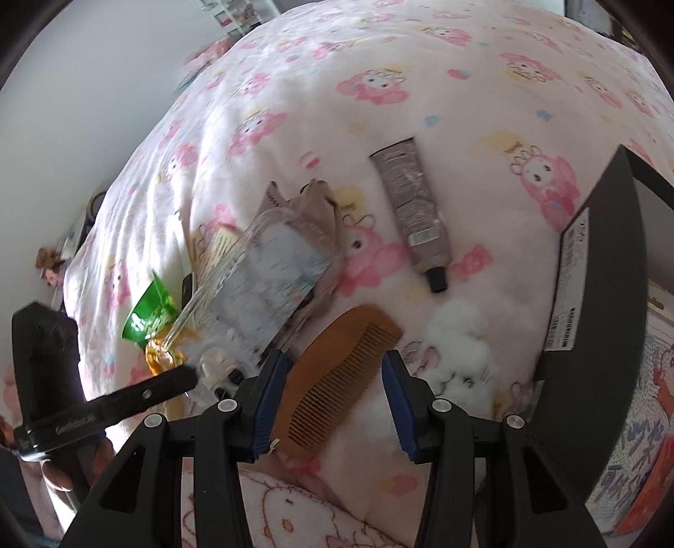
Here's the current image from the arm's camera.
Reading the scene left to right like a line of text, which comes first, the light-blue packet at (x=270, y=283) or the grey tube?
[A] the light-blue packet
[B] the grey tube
[A]
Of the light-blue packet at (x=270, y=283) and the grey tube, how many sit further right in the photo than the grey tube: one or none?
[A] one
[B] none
[B]
